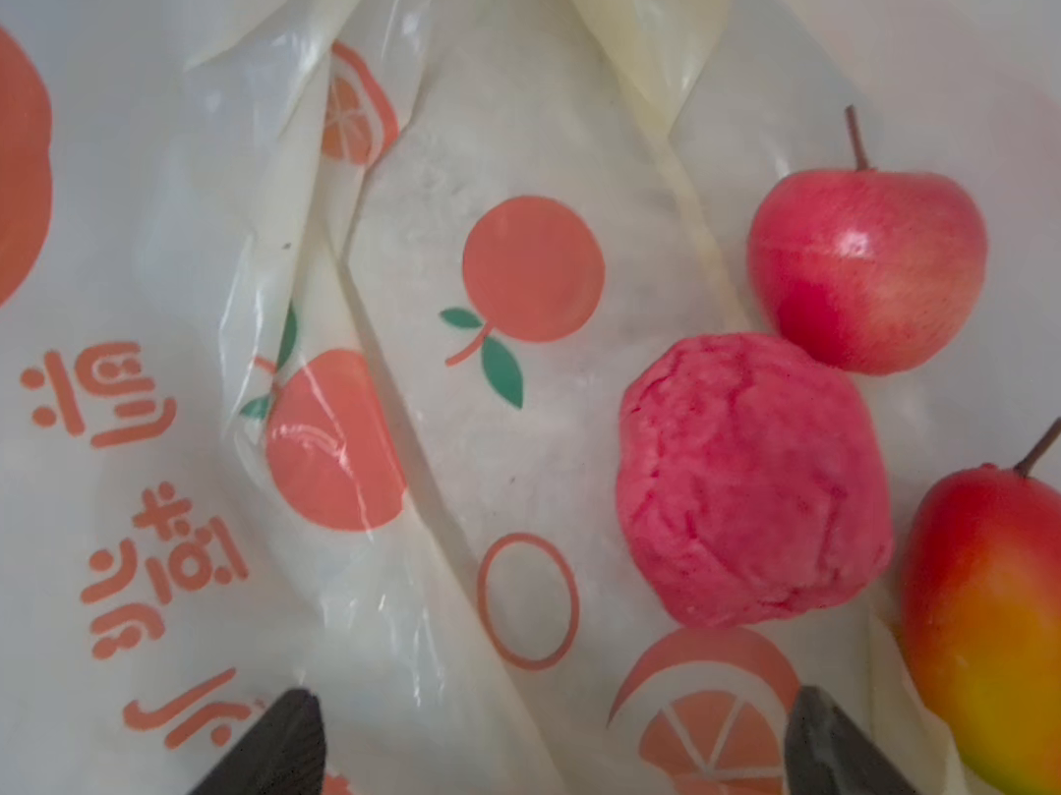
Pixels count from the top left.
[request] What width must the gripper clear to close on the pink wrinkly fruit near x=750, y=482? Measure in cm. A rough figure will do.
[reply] Best guess: 6 centimeters.
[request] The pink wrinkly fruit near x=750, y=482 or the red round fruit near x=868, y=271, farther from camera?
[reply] The red round fruit, I'd say.
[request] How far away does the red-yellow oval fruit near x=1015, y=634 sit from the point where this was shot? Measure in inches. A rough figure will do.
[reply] 7 inches or so.
